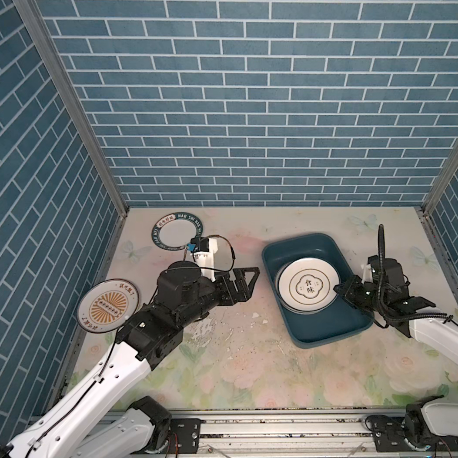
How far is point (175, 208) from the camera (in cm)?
128.7
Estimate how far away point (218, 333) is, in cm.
92.4
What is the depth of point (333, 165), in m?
1.138
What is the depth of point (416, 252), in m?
1.121
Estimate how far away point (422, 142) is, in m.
1.074
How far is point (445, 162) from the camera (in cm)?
113.1
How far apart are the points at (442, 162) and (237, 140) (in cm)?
72.7
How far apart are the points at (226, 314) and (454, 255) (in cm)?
81.5
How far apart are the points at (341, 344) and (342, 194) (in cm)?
59.0
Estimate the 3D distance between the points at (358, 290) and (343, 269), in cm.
19.1
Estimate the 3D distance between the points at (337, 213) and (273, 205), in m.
0.254
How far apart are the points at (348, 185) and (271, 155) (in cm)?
32.0
